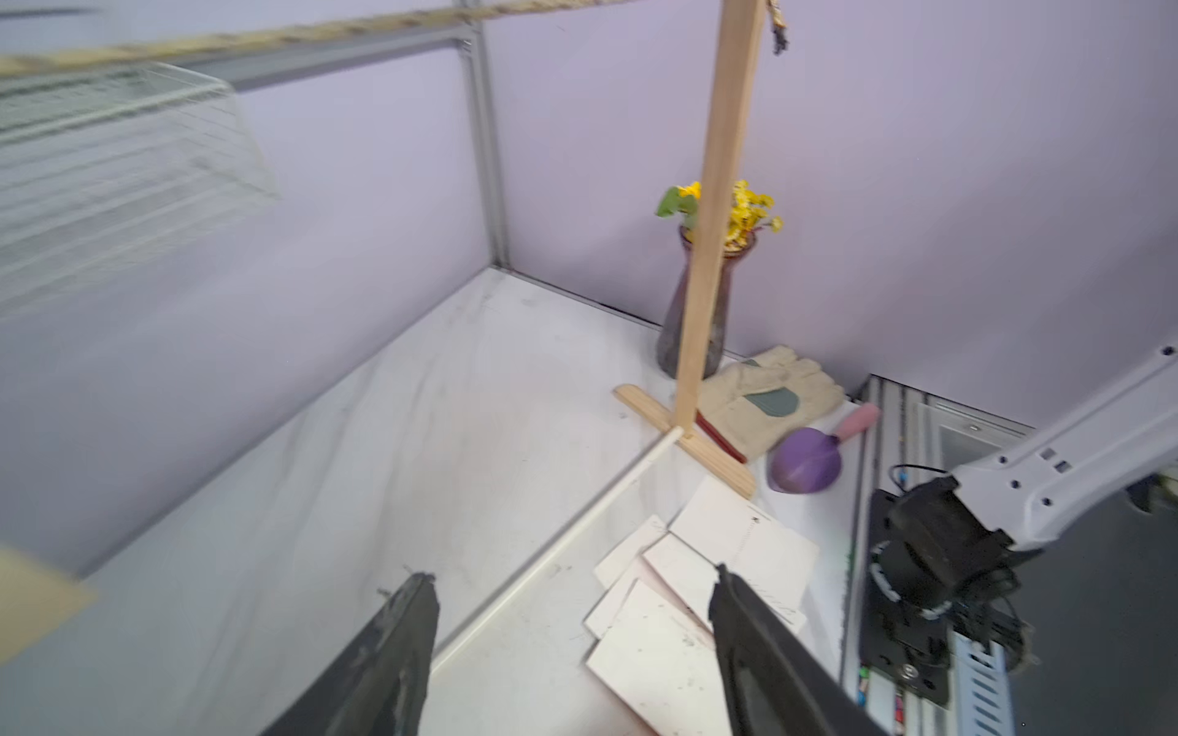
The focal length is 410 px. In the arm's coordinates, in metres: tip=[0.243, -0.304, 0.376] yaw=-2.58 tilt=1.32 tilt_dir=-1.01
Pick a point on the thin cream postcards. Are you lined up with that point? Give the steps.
Thin cream postcards: pixel (745, 535)
Spot straight below the gripper: below the picture
Offset right in the picture ~ 0.193 m
Offset up in the picture ~ 0.198 m
Picture right, in the arm's axes = (cos(yaw), sin(yaw)) = (cos(-2.58), sin(-2.58)) = (-0.846, -0.533)
Picture up, in the arm's axes = (-sin(yaw), cos(yaw)) = (0.533, -0.846)
Move = offset right * picture right + offset up * picture up = 0.193 * (-0.846, -0.533) + 0.198 * (0.533, -0.846) = (-0.058, -0.270) m
Target = tip + move = (0.243, -0.304) + (-0.058, -0.270) = (0.185, -0.574) m
Distance to move = sqrt((-0.058)**2 + (-0.270)**2) = 0.276 m
Lined up (within 0.02 m)? 0.276 >= 0.02, so no
